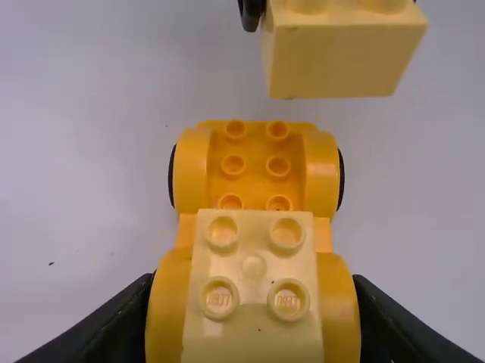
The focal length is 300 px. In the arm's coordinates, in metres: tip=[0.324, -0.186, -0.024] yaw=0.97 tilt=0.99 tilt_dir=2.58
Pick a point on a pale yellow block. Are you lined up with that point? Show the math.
Pale yellow block: at (254, 260)
Spot straight below the gripper: (250, 291)
Gap right in the image ≈ 0.002 m
Gap up in the image ≈ 0.003 m
Image right, in the arm's axes = (cos(yaw), sin(yaw)) = (cos(0.97), sin(0.97)) = (0.565, 0.825)
Image up, in the arm's axes = (-sin(yaw), cos(yaw)) = (-0.825, 0.565)
Move = gap right · image right + gap up · image up = 0.002 · (0.565, 0.825) + 0.003 · (-0.825, 0.565) = (-0.001, 0.003) m
Goal = tip + move = (0.324, -0.186) + (-0.001, 0.003) = (0.323, -0.183) m
Length of the move = √((-0.001)² + 0.003²) = 0.003 m
Lined up (within 0.02 m)? 0.003 < 0.02, so yes
